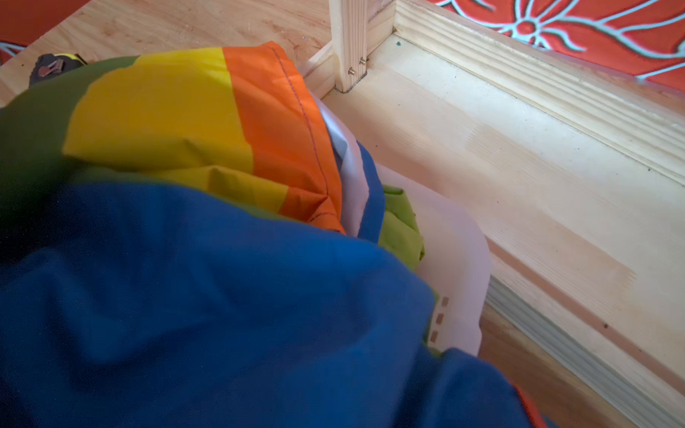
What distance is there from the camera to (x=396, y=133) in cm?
31.0

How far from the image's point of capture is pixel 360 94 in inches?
13.27

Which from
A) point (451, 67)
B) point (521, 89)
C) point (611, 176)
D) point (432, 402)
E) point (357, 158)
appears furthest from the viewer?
point (451, 67)

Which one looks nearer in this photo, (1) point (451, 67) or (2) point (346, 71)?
(2) point (346, 71)

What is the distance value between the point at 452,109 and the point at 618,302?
239mm

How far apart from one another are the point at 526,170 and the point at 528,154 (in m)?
0.020

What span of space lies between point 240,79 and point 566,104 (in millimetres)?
362

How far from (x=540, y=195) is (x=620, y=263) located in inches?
3.32

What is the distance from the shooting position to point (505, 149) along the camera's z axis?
0.290 m

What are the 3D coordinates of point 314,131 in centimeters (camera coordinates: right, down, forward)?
(-1.7, -4.7, 15.5)

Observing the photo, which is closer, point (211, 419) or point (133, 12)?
point (211, 419)

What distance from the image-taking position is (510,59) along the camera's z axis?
0.312m

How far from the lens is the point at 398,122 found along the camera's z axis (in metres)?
0.316

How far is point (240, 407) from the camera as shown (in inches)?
2.72

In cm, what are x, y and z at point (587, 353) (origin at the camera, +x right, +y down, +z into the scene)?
(19.7, 10.5, 20.7)

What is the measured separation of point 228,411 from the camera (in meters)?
0.066

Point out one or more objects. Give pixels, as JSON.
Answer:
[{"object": "shorts", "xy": [219, 304]}]

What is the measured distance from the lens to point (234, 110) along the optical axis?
0.138m
